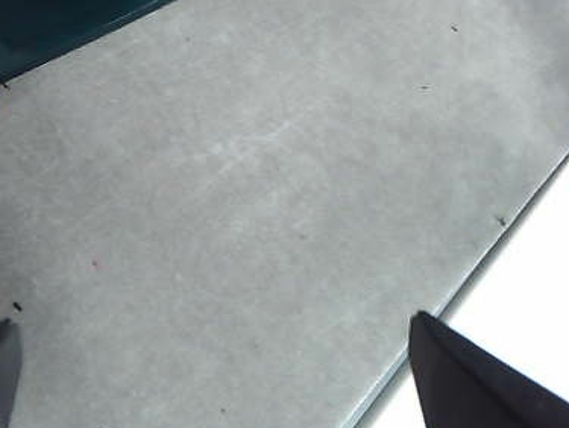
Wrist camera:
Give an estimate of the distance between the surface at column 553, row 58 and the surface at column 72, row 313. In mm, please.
roughly 448 millimetres

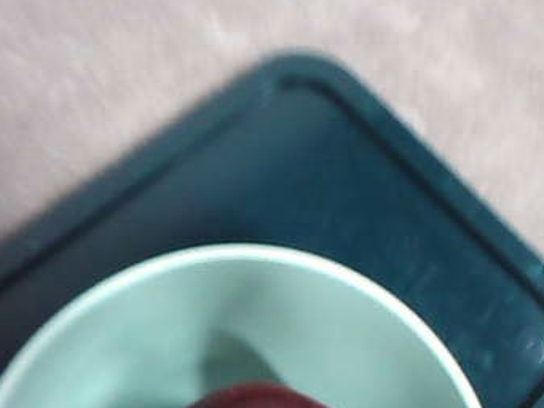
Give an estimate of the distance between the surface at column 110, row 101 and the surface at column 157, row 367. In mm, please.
roughly 100 millimetres

